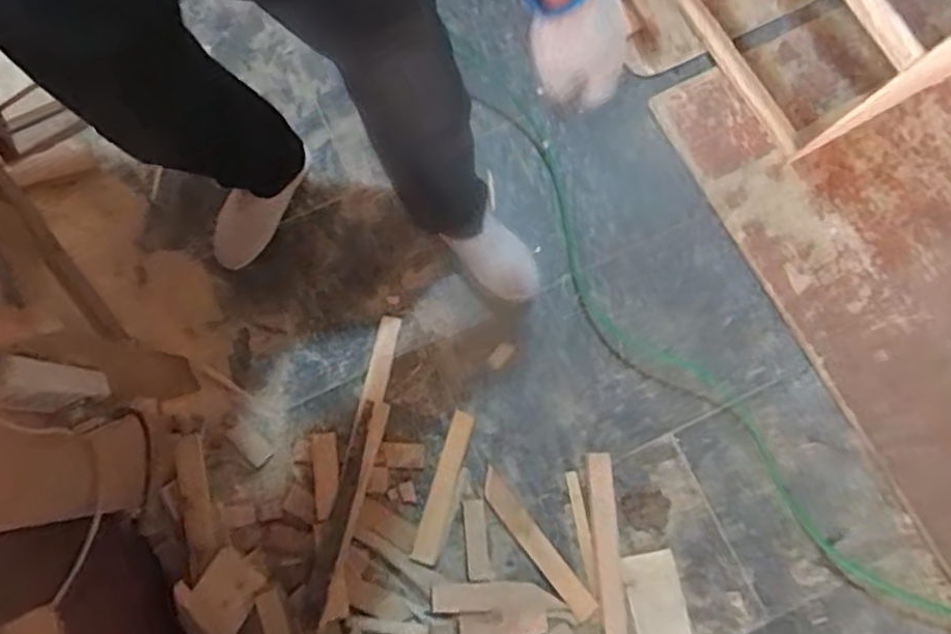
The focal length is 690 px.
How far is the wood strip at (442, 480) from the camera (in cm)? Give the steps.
Edges: (469, 413), (422, 564)
Actual span ≈ 25.1 cm
Apparent span = √((469 - 422)² + (564 - 413)²) = 158 px
Depth = focal length · actual span / apparent span = 690 · 25.1 / 158 = 109.6 cm
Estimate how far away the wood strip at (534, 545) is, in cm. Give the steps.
Edges: (485, 479), (591, 618)
Actual span ≈ 26.9 cm
Apparent span = √((591 - 485)² + (618 - 479)²) = 175 px
Depth = focal length · actual span / apparent span = 690 · 26.9 / 175 = 106.1 cm
